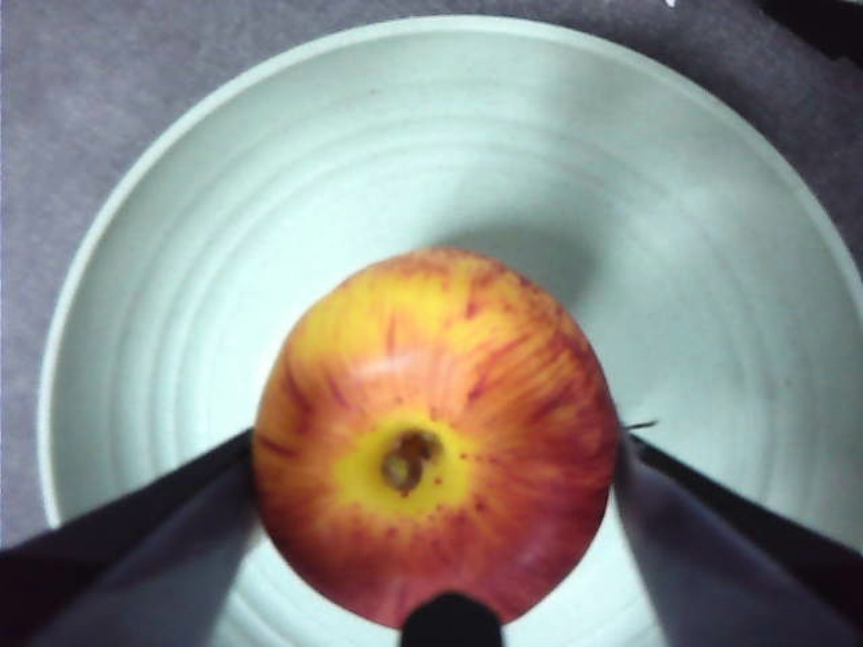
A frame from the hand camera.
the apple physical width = 62 millimeters
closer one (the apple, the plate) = The apple
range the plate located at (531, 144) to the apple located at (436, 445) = 87 millimeters
